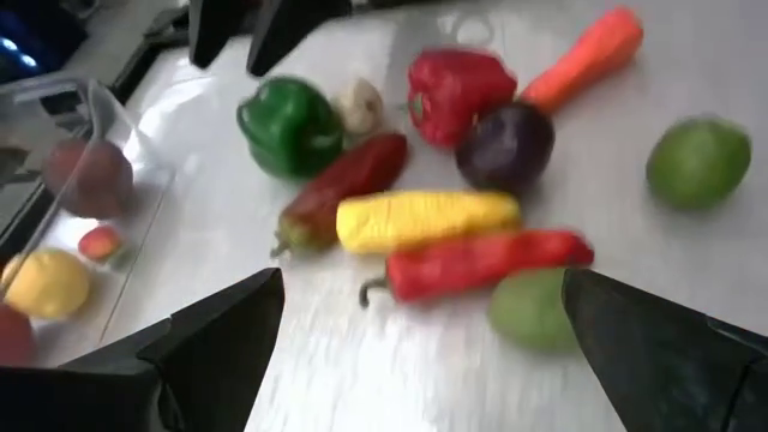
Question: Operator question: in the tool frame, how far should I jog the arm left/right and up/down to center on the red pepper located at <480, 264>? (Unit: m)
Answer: Move 0.042 metres to the right and 0.044 metres down.

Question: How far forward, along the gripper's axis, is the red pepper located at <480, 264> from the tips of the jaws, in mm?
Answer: Estimated 103 millimetres.

